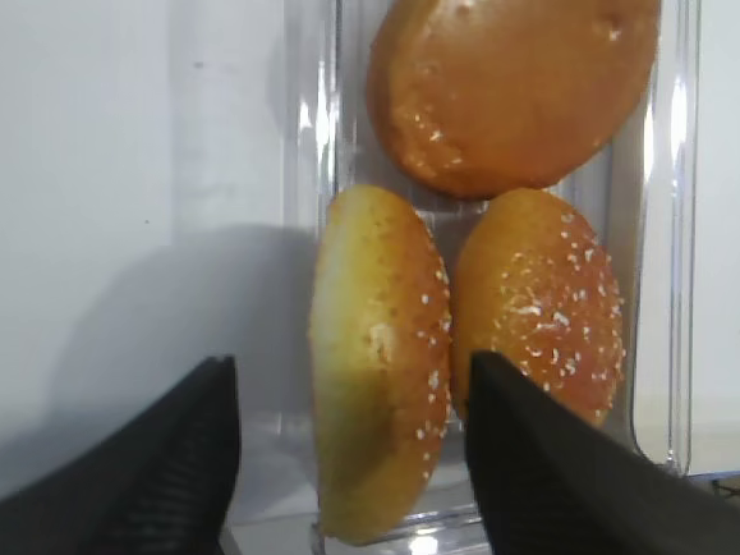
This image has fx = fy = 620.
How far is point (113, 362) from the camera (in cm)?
19.3
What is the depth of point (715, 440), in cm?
27.6
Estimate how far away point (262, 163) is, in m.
0.207
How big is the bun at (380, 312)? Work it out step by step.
Actual span ≈ 8.2 cm
Endpoints: (380, 189), (380, 535)
Apparent span = 535 - 189 = 346 px
